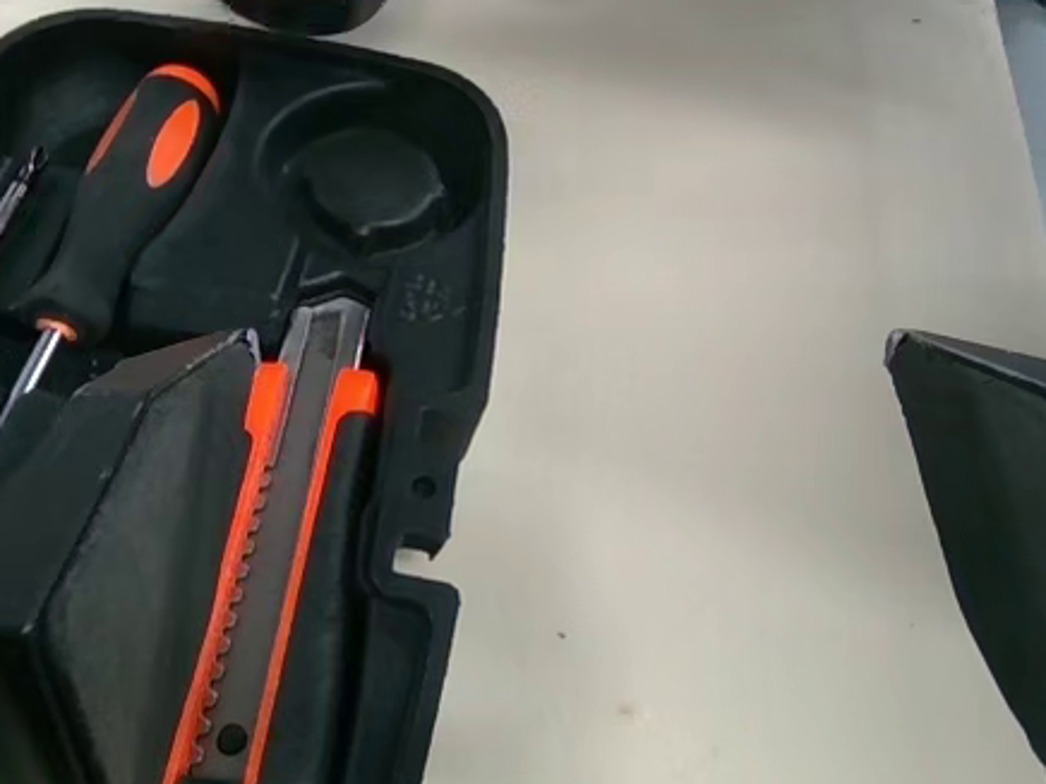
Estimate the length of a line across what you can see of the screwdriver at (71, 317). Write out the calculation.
Real size ≈ 1.9 cm
Opposite edges: (29, 294), (103, 334)
Apparent size = √((103 − 29)² + (334 − 294)²) = 84 px
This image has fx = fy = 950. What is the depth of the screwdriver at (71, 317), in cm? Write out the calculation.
Depth = focal length × real size ÷ apparent size = 950 × 1.9 ÷ 84 = 21.5 cm
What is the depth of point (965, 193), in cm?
27.7
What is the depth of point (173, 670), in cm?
7.9
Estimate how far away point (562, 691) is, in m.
0.188
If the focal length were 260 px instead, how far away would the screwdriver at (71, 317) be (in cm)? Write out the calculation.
Depth = focal length × real size ÷ apparent size = 260 × 1.9 ÷ 84 = 5.9 cm
